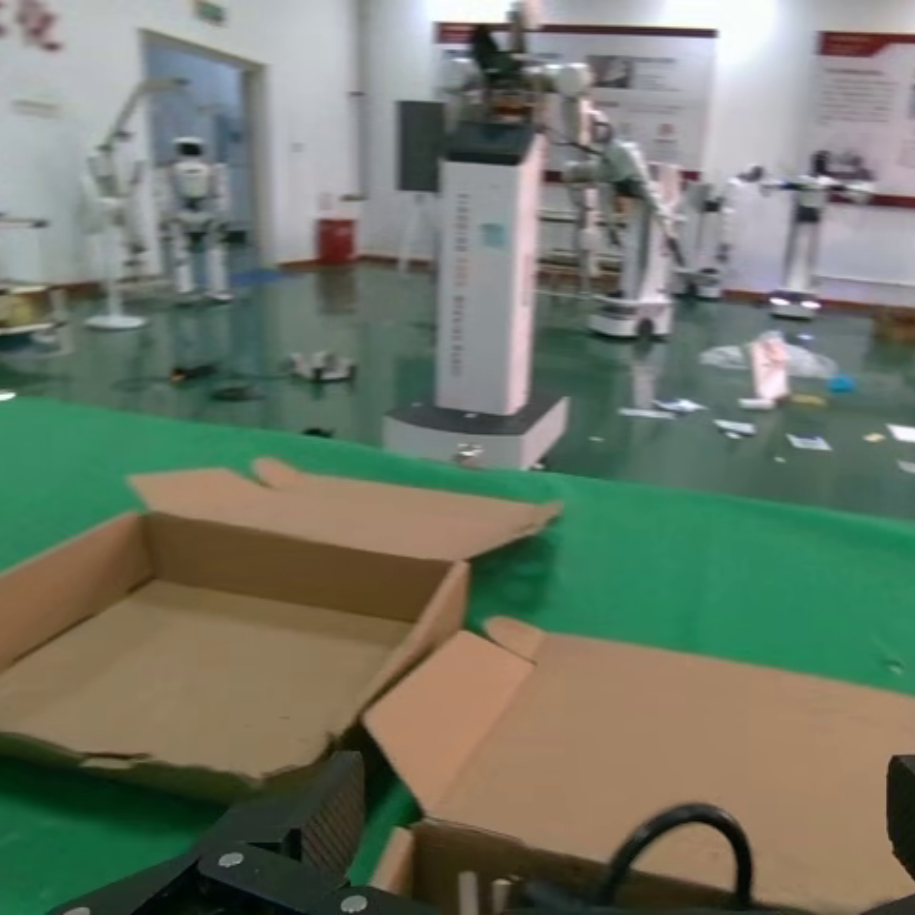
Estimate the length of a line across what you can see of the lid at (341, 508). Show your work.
True size ≈ 30.2 cm
Endpoints: (138, 476), (518, 537)
Size in the image = √((518 - 138)² + (537 - 476)²) = 385 px
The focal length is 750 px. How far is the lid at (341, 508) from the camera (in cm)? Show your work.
Depth = focal length · true size / size in the image = 750 · 30.2 / 385 = 58.8 cm
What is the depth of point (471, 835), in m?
0.28
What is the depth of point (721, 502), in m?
0.77
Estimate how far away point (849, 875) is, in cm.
30.3
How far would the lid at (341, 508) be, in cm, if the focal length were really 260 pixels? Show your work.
Depth = focal length · true size / size in the image = 260 · 30.2 / 385 = 20.4 cm
